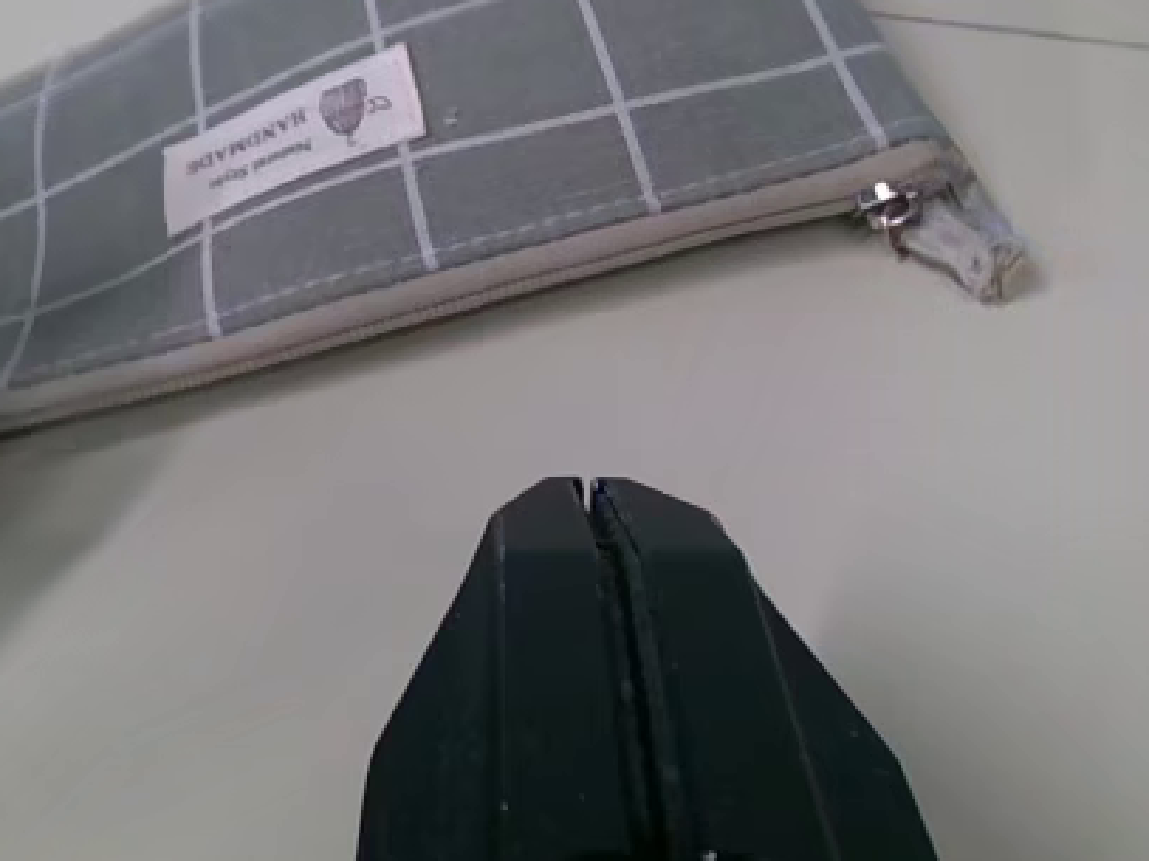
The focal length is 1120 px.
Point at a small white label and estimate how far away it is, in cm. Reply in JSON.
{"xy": [354, 111], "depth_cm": 21.4}
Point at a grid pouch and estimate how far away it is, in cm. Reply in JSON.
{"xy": [585, 55], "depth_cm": 20.6}
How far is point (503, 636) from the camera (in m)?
0.069
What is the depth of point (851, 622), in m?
0.141
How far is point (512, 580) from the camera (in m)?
0.074
